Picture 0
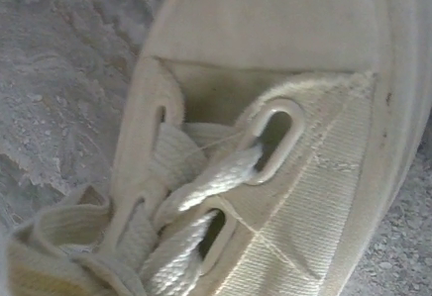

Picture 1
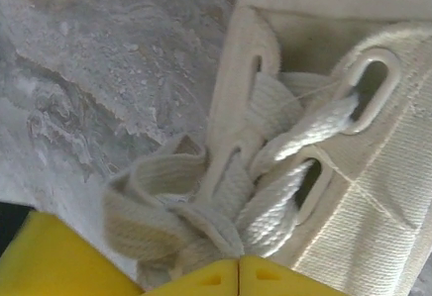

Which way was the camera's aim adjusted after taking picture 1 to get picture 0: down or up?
up
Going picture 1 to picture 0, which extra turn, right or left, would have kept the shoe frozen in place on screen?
left
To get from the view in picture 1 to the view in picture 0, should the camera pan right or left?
right
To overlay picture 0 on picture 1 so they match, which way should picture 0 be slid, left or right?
right
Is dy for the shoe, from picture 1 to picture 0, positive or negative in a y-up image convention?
negative
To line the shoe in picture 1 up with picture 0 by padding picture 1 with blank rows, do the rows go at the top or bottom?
top
